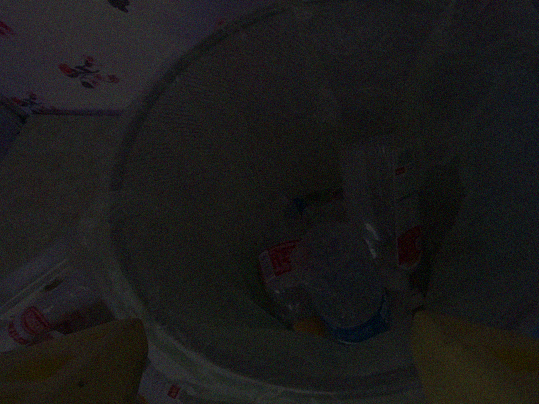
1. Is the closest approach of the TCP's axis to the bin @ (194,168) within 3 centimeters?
no
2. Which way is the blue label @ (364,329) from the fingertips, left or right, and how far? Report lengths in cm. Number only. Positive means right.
7.7
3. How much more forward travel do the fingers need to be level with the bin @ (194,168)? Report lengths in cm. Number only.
18.8
